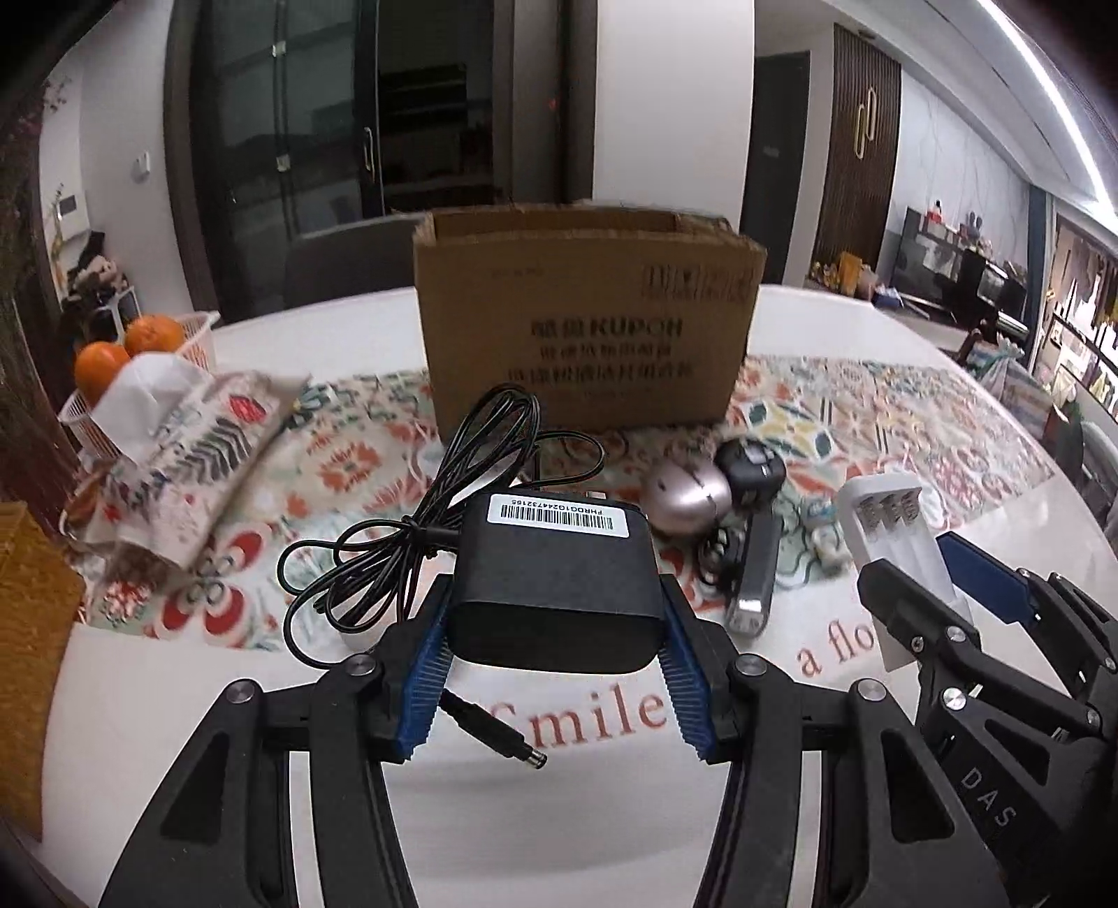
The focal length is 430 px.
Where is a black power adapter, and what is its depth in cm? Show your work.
Position in the image: (557, 581)
Edges: (454, 570), (662, 597)
Size in the image = √((662 − 454)² + (597 − 570)²) = 210 px
Physical size ≈ 4.9 cm
Depth = focal length × physical size ÷ size in the image = 430 × 4.9 ÷ 210 = 10.0 cm
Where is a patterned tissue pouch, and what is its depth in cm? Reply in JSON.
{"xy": [207, 471], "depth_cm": 22.8}
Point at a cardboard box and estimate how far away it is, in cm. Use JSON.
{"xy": [619, 313], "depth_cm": 24.9}
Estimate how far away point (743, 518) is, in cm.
25.8
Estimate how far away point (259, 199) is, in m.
1.05
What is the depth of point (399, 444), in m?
0.31
